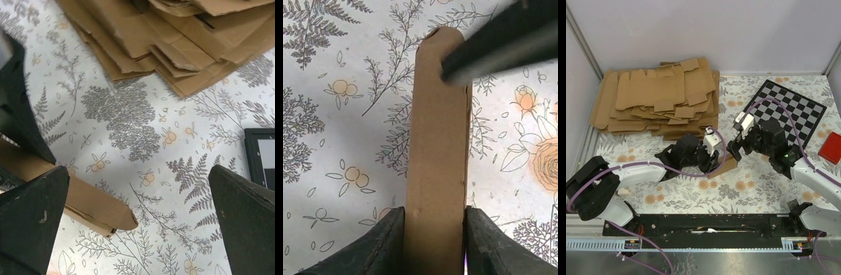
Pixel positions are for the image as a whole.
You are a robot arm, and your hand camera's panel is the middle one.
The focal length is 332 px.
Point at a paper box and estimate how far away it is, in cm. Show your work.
Location: (437, 140)
Edge pixels: (407, 188), (465, 191)
Span in pixels = sqrt((465 - 407)^2 + (191 - 188)^2) = 58 px
Physical span ≈ 2.3 cm
Distance = focal length * physical span / span in pixels = 332 * 2.3 / 58 = 13.2 cm
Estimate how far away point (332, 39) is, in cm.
23.0
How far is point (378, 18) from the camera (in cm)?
23.8
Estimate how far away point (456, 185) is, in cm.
12.9
